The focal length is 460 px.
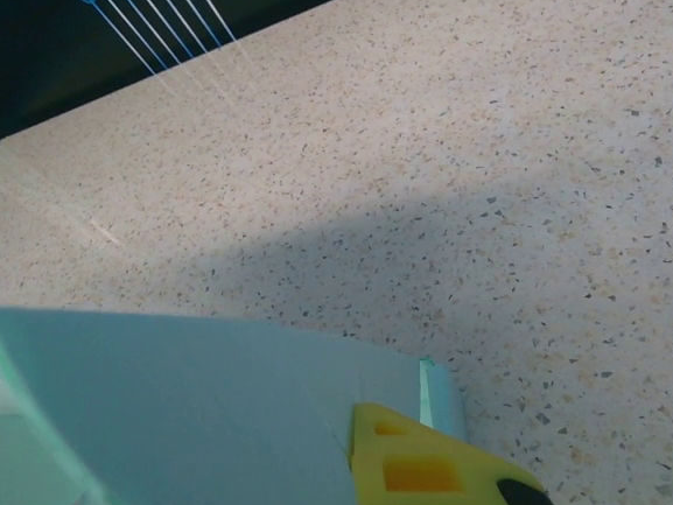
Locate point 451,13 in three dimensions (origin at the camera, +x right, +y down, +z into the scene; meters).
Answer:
(0.081, -0.167, 0.319)

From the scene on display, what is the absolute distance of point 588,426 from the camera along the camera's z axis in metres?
0.158

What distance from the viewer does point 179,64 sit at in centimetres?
50.2

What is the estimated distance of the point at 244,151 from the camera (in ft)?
1.123

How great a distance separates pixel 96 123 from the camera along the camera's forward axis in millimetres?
495

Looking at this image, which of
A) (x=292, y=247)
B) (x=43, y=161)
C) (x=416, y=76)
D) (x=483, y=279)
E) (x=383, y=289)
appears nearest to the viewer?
(x=483, y=279)

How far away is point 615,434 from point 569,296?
0.179 ft

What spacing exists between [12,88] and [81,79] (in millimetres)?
96

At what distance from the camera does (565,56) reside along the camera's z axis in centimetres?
25.3

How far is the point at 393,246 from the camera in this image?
0.236m

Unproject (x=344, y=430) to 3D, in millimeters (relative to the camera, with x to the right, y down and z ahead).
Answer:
(1, 31, 78)

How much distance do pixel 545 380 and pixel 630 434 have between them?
0.032 meters

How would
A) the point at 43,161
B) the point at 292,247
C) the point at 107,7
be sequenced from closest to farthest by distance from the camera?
the point at 292,247 < the point at 107,7 < the point at 43,161

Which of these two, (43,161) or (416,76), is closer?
(416,76)

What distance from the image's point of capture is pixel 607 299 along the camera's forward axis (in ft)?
0.581

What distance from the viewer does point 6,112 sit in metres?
0.591

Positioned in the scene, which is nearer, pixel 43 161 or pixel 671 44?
pixel 671 44

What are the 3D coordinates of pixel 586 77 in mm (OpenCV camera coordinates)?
(132, -93, 239)

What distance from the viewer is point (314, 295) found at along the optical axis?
0.243 metres

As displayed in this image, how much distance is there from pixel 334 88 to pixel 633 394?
0.268 meters

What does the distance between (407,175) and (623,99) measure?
0.369 feet

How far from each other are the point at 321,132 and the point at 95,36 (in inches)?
13.12

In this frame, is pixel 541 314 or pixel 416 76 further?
pixel 416 76
